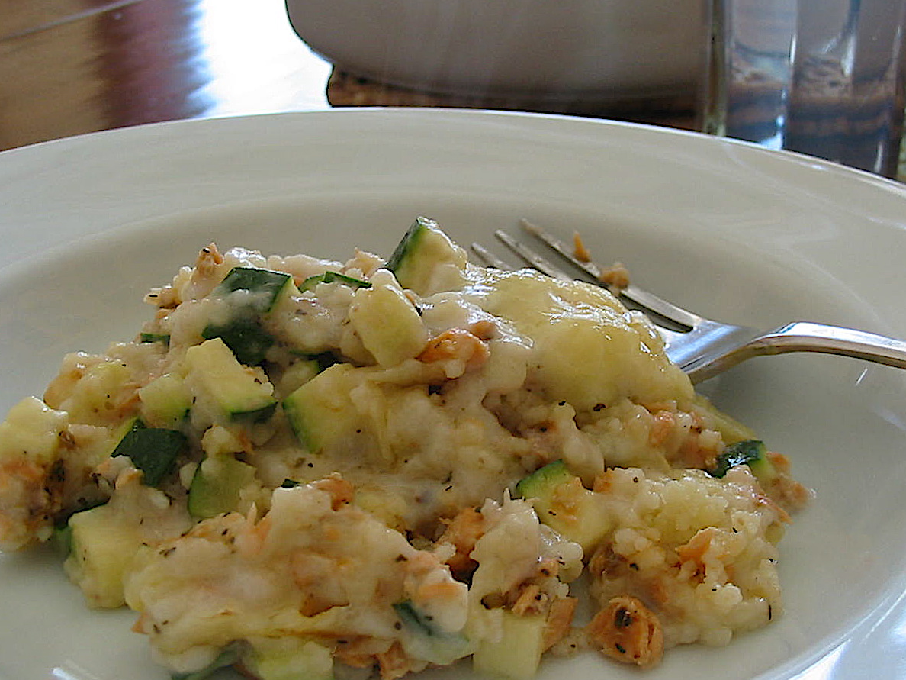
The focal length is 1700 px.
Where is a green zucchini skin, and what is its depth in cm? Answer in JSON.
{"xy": [152, 450], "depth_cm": 31.0}
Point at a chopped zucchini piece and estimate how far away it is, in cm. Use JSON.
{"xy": [101, 554], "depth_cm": 29.8}
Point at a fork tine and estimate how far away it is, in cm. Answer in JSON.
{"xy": [628, 293], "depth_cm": 37.8}
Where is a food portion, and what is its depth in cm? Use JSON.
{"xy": [390, 478], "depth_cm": 31.0}
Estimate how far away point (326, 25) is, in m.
0.503
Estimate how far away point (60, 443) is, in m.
0.313
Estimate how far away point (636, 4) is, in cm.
47.2
